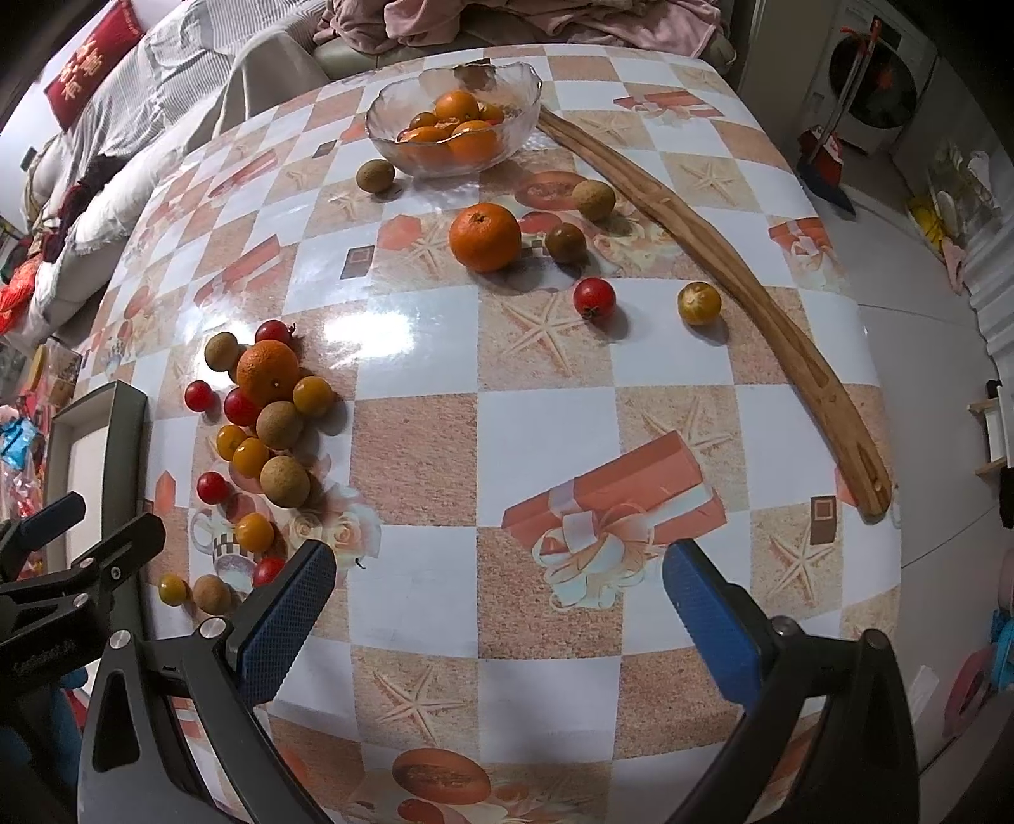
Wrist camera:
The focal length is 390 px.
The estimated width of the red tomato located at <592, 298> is 2 cm.
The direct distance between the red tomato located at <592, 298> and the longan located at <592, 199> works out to 7 cm.
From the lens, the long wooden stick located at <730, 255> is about 18 cm away.
